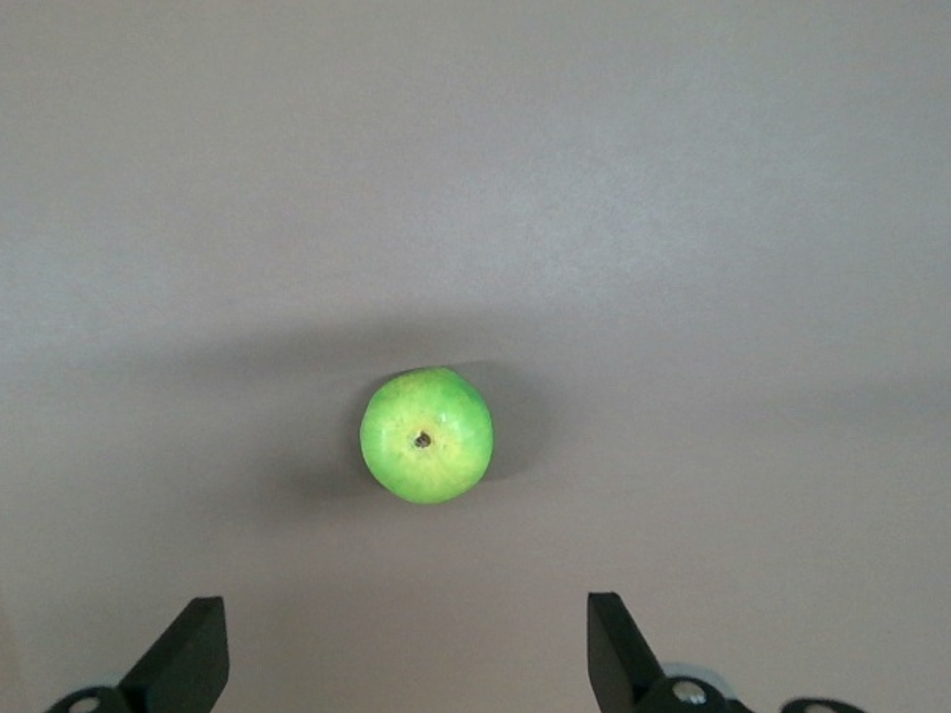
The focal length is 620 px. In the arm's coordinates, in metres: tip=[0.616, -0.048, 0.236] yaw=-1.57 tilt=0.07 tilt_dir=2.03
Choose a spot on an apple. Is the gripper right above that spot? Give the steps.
Apple: at (428, 423)
Where the gripper would land: (443, 446)
Error right in the image ≈ -0.008 m
Error up in the image ≈ 0.012 m
Image right, in the arm's axes = (cos(yaw), sin(yaw)) = (cos(-1.57), sin(-1.57)) = (0.001, -1.000)
Image up, in the arm's axes = (-sin(yaw), cos(yaw)) = (1.000, 0.001)
Move = error right × image right + error up × image up = -0.008 × (0.001, -1.000) + 0.012 × (1.000, 0.001) = (0.012, 0.008) m
Goal = tip + move = (0.616, -0.048) + (0.012, 0.008) = (0.628, -0.040) m
Length of the move = √(0.012² + 0.008²) = 0.014 m
Lined up (within 0.02 m)? 0.014 < 0.02, so yes
